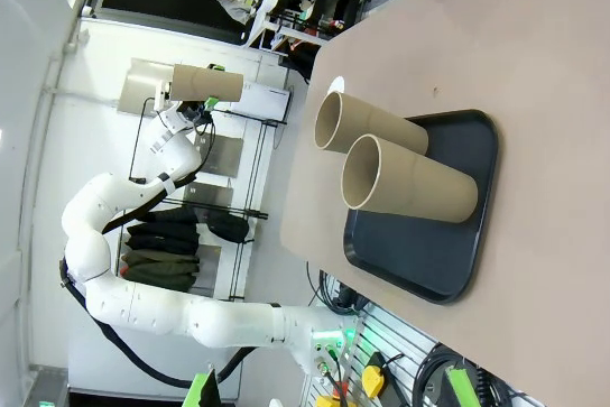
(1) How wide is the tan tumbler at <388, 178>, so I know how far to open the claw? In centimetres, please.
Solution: approx. 7.1 cm
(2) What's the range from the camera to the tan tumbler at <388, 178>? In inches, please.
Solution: approx. 16.2 in
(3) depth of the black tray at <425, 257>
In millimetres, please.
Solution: approx. 571 mm
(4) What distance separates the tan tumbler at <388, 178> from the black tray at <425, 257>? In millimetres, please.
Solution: approx. 194 mm
